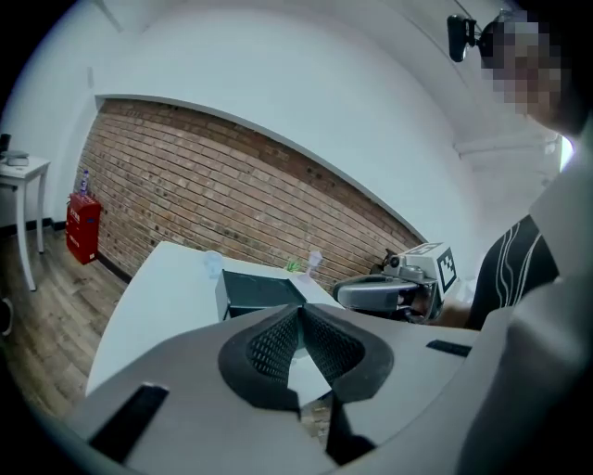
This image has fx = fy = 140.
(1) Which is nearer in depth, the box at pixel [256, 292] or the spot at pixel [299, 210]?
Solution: box at pixel [256, 292]
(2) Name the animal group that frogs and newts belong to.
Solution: Amphibians
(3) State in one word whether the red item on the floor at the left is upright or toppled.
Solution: Upright
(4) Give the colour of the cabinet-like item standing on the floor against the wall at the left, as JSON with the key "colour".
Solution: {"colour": "red"}
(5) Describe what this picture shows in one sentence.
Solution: A fisheye view past a gripper's dark textured fingers shows a white table with a dark box on it, a person at the right holding a device with a black-and-white marker, and a brick and white wall behind.
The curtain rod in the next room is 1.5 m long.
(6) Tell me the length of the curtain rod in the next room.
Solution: The curtain rod in the next room is 1.5 m long.
